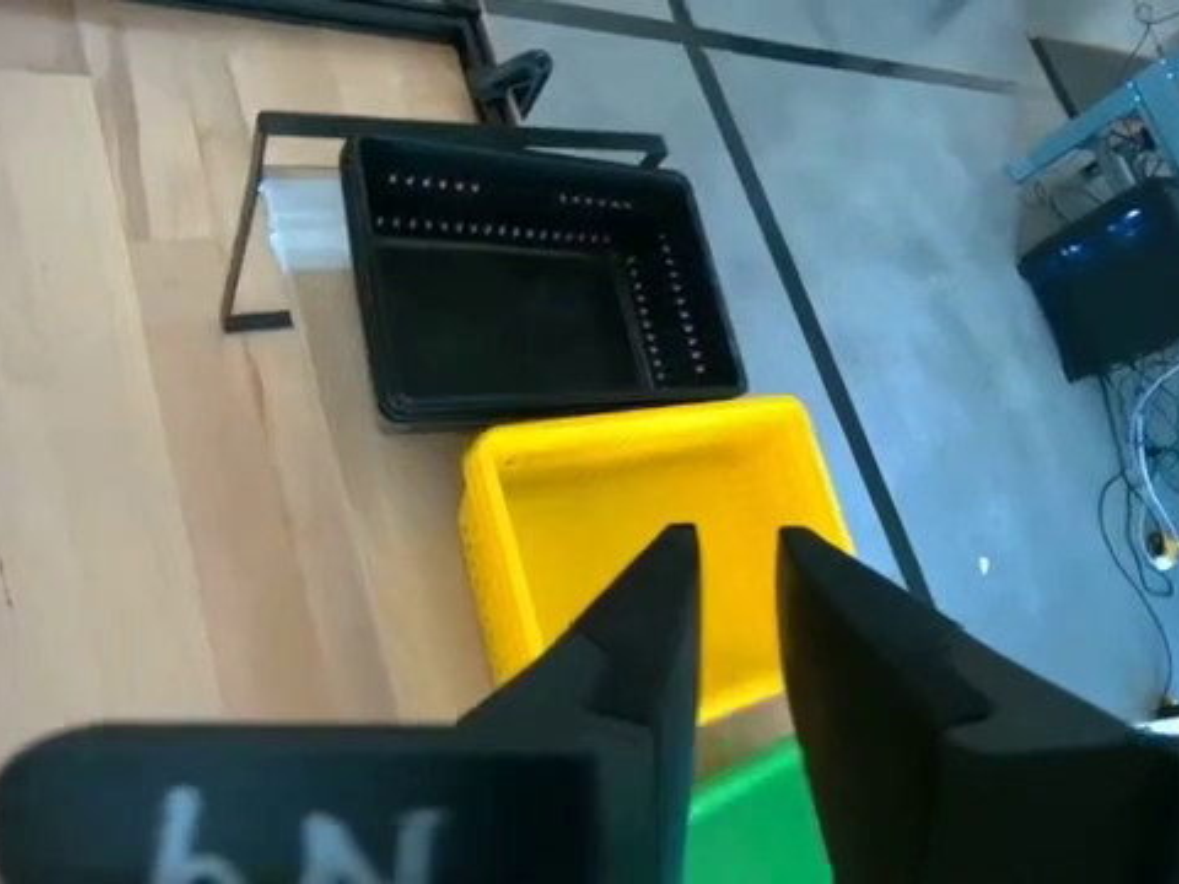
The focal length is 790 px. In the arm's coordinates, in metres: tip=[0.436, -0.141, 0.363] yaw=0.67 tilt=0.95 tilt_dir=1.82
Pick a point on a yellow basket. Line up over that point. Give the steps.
Yellow basket: pixel (585, 482)
Where the gripper would land: (310, 768)
Error right in the picture ~ 0.059 m
Error up in the picture ~ 0.099 m
Picture right, in the arm's axes = (cos(yaw), sin(yaw)) = (cos(0.67), sin(0.67)) = (0.784, 0.621)
Picture up, in the arm's axes = (-sin(yaw), cos(yaw)) = (-0.621, 0.784)
Move = error right * picture right + error up * picture up = 0.059 * (0.784, 0.621) + 0.099 * (-0.621, 0.784) = (-0.015, 0.114) m
Target = tip + move = (0.436, -0.141) + (-0.015, 0.114) = (0.421, -0.027) m
Length of the move = sqrt((-0.015)**2 + 0.114**2) = 0.115 m
Already lined up (within 0.02 m)? 0.115 >= 0.02, so no
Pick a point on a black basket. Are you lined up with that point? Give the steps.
Black basket: pixel (541, 303)
Where the gripper would land: (310, 768)
Error right in the picture ~ 0.041 m
Error up in the picture ~ 0.197 m
Picture right, in the arm's axes = (cos(yaw), sin(yaw)) = (cos(0.67), sin(0.67)) = (0.784, 0.621)
Picture up, in the arm's axes = (-sin(yaw), cos(yaw)) = (-0.621, 0.784)
Move = error right * picture right + error up * picture up = 0.041 * (0.784, 0.621) + 0.197 * (-0.621, 0.784) = (-0.090, 0.180) m
Target = tip + move = (0.436, -0.141) + (-0.090, 0.180) = (0.346, 0.039) m
Length of the move = sqrt((-0.090)**2 + 0.180**2) = 0.201 m
Lined up (within 0.02 m)? 0.201 >= 0.02, so no
